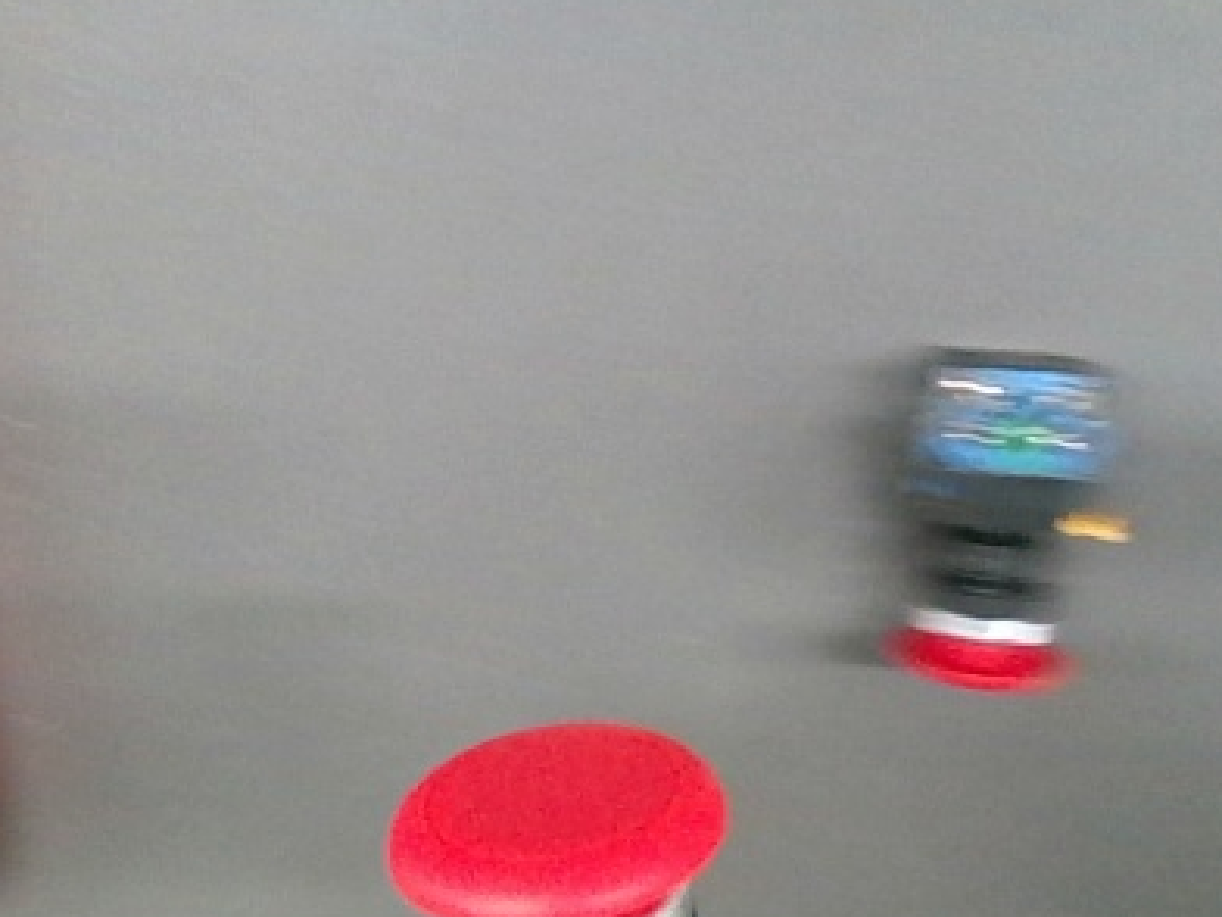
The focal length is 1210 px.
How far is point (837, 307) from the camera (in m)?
0.29
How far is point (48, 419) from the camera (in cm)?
30.3
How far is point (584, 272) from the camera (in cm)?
28.6
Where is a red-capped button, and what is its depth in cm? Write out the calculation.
Position in the image: (559, 834)
Edges: (388, 837), (724, 837)
Apparent span = 724 − 388 = 336 px
Actual span ≈ 4.1 cm
Depth = focal length × actual span ÷ apparent span = 1210 × 4.1 ÷ 336 = 14.8 cm
